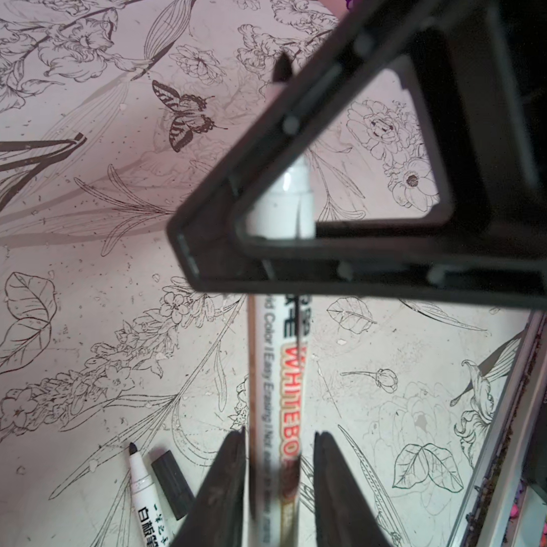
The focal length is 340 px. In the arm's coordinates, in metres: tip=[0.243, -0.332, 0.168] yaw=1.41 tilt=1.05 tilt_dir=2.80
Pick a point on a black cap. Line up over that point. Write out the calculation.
Black cap: pixel (168, 473)
Spot straight below the gripper: (275, 453)
Gap right in the picture ≈ -0.021 m
Gap up in the picture ≈ -0.002 m
Picture right, in the arm's axes = (cos(yaw), sin(yaw)) = (cos(1.41), sin(1.41)) = (0.160, 0.987)
Picture up, in the arm's axes = (-sin(yaw), cos(yaw)) = (-0.987, 0.160)
Move = gap right * picture right + gap up * picture up = -0.021 * (0.160, 0.987) + (-0.002) * (-0.987, 0.160) = (-0.001, -0.021) m
Goal = tip + move = (0.243, -0.332) + (-0.001, -0.021) = (0.242, -0.353) m
Length of the move = sqrt((-0.001)^2 + (-0.021)^2) = 0.021 m
Lined up to begin with (within 0.02 m)? 0.021 >= 0.02, so no
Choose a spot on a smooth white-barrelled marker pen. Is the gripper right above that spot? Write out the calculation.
Smooth white-barrelled marker pen: pixel (148, 504)
Spot straight below the gripper: (275, 453)
Gap right in the picture ≈ -0.030 m
Gap up in the picture ≈ -0.017 m
Picture right, in the arm's axes = (cos(yaw), sin(yaw)) = (cos(1.41), sin(1.41)) = (0.160, 0.987)
Picture up, in the arm's axes = (-sin(yaw), cos(yaw)) = (-0.987, 0.160)
Move = gap right * picture right + gap up * picture up = -0.030 * (0.160, 0.987) + (-0.017) * (-0.987, 0.160) = (0.012, -0.032) m
Goal = tip + move = (0.243, -0.332) + (0.012, -0.032) = (0.255, -0.364) m
Length of the move = sqrt(0.012^2 + (-0.032)^2) = 0.034 m
Lined up (within 0.02 m)? 0.034 >= 0.02, so no
